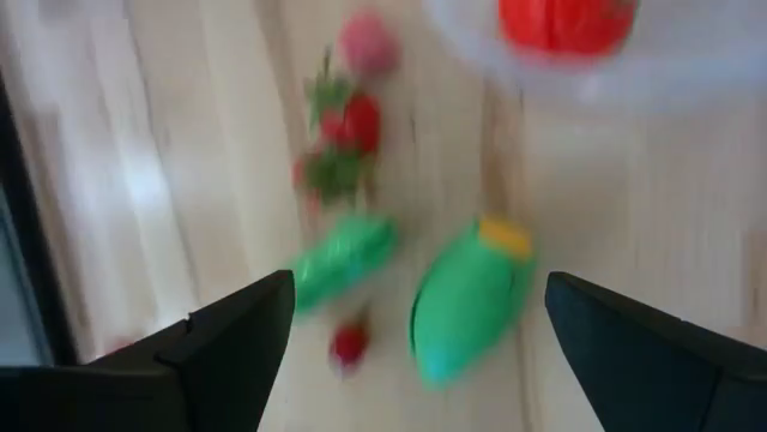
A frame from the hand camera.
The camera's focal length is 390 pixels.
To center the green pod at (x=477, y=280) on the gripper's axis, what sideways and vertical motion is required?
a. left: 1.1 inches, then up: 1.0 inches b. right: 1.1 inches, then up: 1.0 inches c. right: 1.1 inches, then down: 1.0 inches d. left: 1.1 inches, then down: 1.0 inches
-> c
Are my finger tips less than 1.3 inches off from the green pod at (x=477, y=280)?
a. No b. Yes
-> a
